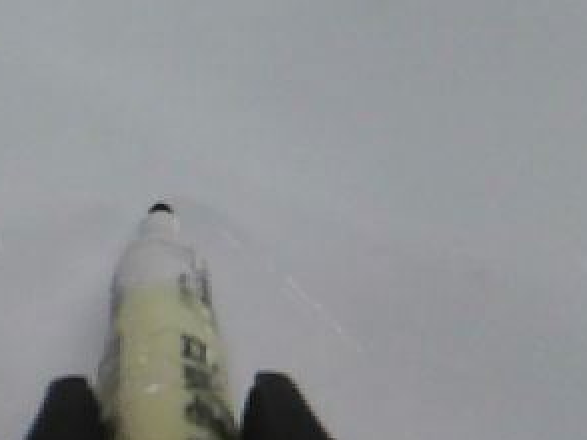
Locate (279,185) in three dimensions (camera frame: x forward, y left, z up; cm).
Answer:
(18.4, 0.3, 0.7)

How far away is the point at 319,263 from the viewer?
18.1 centimetres

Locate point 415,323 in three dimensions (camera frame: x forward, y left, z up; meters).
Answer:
(0.177, -0.021, -0.018)

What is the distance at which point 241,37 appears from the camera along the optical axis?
0.616 ft

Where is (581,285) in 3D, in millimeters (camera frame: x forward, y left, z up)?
(172, -48, -11)

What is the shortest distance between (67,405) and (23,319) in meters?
0.091

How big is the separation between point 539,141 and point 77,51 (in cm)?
9.0

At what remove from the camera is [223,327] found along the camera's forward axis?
0.183m

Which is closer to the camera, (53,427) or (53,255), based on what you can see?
(53,427)

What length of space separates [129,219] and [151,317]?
0.063m

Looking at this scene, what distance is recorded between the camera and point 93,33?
194mm

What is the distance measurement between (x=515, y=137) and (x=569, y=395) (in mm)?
44

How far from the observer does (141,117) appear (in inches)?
7.49

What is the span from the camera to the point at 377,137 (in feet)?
0.594

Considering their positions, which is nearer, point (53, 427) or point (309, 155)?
point (53, 427)

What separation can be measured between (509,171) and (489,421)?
0.043 meters

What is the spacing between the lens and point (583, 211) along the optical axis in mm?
173

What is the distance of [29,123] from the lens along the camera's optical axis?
7.67 inches

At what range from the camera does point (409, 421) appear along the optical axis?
0.176m
